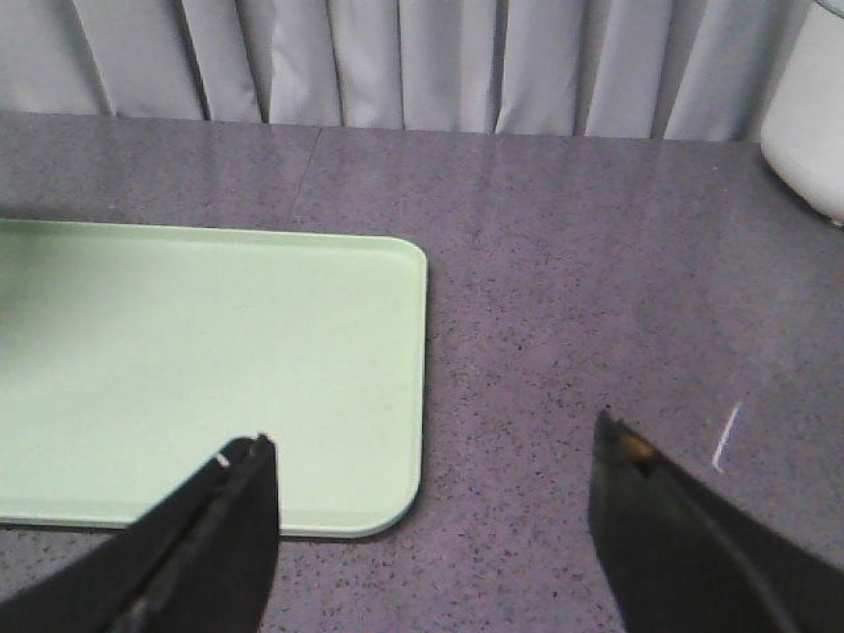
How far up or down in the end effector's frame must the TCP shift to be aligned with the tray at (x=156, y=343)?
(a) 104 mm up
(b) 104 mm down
b
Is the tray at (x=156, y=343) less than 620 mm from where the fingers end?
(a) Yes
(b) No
a
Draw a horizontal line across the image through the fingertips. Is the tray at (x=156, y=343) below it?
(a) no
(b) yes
a
